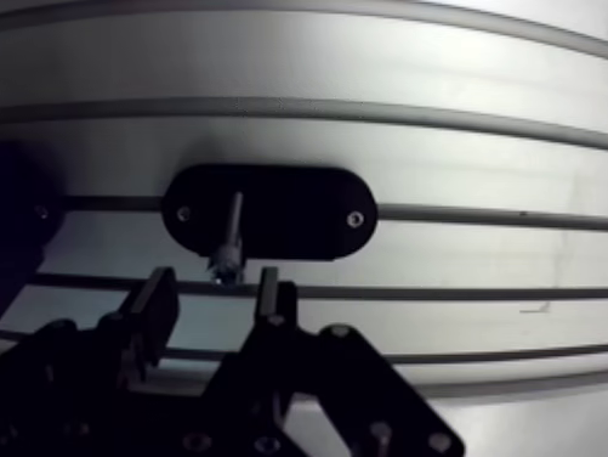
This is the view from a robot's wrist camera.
(1) How much distance separates the camera from the spot at pixel 574,127 in centimetres? Return JSON.
Solution: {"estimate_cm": 21.1}
(2) What's the z-distance of the spot at pixel 602,235 from the camera in centimetres? Return JSON.
Solution: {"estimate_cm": 24.1}
(3) How long would a straight line from the spot at pixel 583,424 to the spot at pixel 445,69 be in centimetres? Return JSON.
Solution: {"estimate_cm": 30.2}
(4) Taking depth into account, what's the distance between the spot at pixel 274,106 and the spot at pixel 602,235 in centimetres? Return JSON.
Solution: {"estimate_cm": 20.6}
